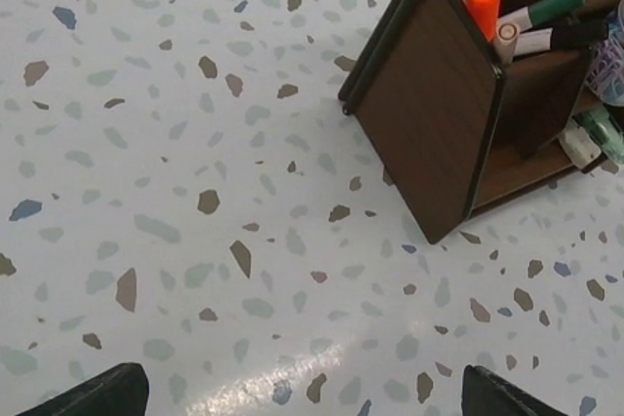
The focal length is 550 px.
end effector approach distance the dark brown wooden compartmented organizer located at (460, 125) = 209 millimeters
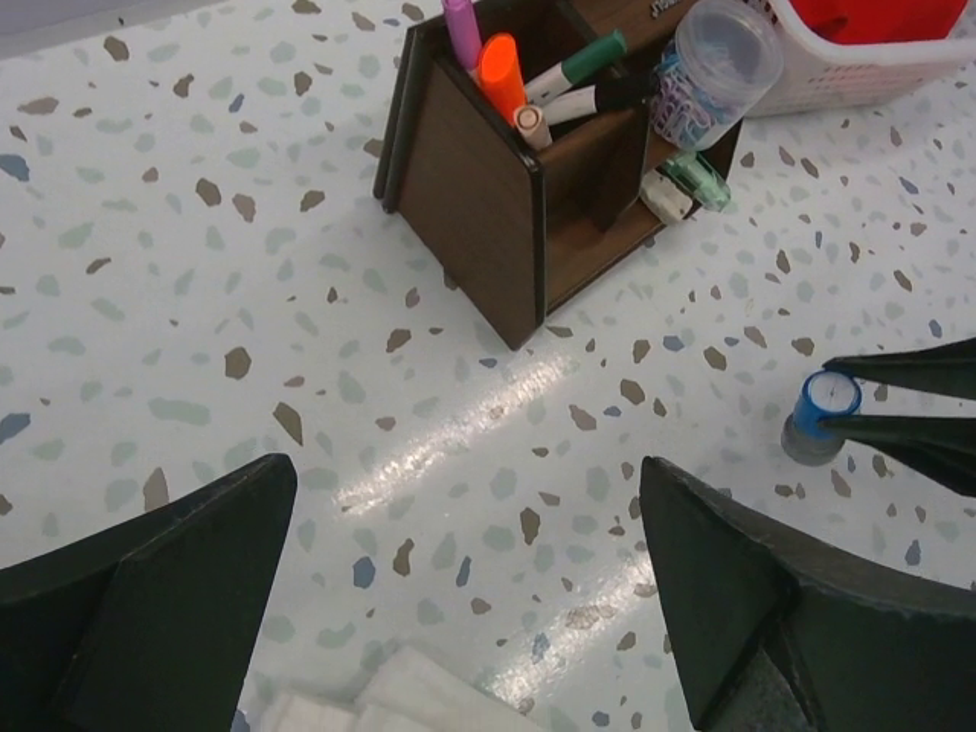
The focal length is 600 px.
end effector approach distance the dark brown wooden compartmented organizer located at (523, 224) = 160 millimeters
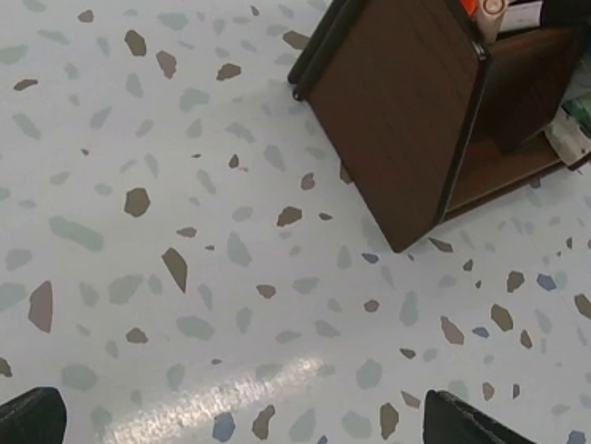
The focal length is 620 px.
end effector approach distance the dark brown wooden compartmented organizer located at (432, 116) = 202 millimeters
